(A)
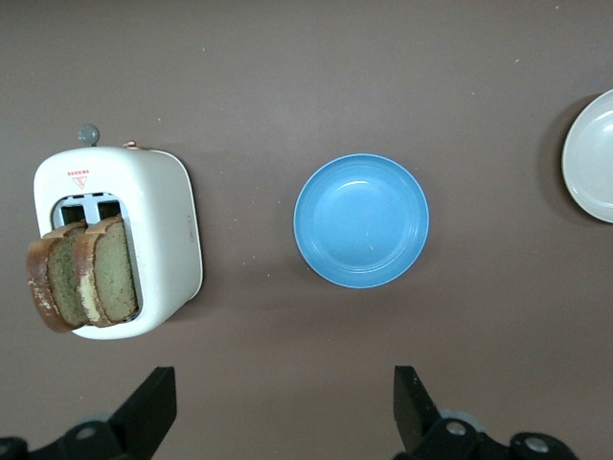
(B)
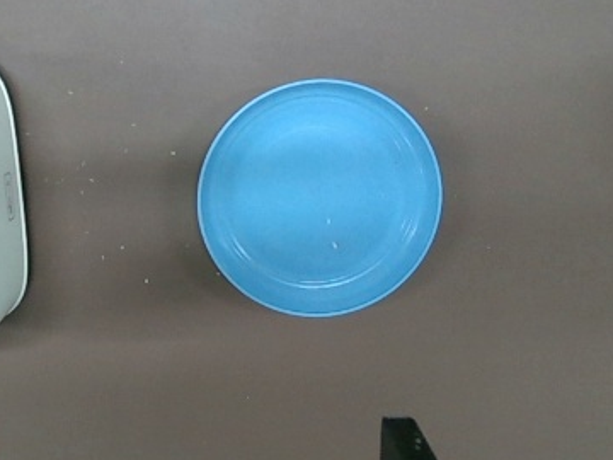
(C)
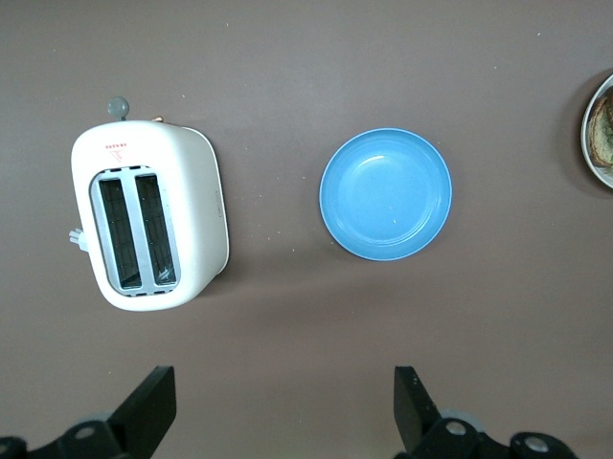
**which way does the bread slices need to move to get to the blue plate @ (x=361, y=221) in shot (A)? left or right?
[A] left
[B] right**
[B] right

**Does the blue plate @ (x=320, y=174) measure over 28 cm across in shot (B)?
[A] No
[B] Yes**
[A] No

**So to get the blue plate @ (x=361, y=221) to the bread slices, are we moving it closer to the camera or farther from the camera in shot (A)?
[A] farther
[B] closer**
[B] closer

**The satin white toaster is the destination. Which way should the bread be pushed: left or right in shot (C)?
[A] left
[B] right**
[A] left

